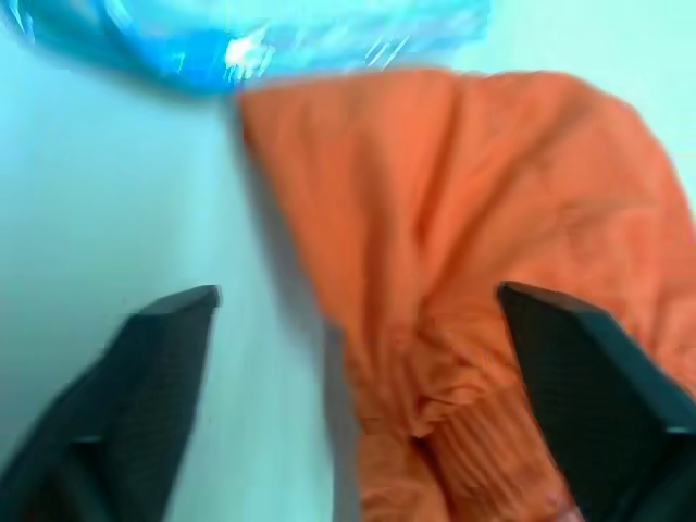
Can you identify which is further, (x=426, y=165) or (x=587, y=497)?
(x=426, y=165)

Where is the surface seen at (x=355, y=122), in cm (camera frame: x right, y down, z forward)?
(0.4, -4.1, 12.7)

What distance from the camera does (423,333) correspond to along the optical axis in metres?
0.119

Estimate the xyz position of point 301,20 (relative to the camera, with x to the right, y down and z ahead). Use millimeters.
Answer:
(-15, -93, 165)

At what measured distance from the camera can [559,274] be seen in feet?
0.448

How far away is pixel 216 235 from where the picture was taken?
5.22 inches

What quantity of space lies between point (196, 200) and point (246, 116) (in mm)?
30

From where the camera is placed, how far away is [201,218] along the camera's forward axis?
132 mm

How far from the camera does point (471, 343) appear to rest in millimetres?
119

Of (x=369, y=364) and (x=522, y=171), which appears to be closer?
(x=369, y=364)

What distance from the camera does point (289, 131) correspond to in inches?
4.89

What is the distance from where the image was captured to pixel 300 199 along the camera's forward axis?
0.120 m

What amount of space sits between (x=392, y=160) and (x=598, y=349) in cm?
7.8

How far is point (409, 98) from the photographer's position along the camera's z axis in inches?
5.43

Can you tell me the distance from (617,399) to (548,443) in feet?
0.069

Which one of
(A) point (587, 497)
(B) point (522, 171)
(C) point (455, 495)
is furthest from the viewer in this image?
(B) point (522, 171)

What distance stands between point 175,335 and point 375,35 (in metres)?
0.155

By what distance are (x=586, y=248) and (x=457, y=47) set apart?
0.366 ft

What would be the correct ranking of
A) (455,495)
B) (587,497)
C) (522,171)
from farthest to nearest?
(522,171), (455,495), (587,497)

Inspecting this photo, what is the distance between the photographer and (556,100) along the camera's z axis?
0.166 m

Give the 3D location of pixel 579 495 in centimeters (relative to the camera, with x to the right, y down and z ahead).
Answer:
(4.0, 4.0, 7.2)

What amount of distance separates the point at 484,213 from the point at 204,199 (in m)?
0.089

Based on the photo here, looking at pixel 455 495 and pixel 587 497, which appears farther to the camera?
pixel 455 495
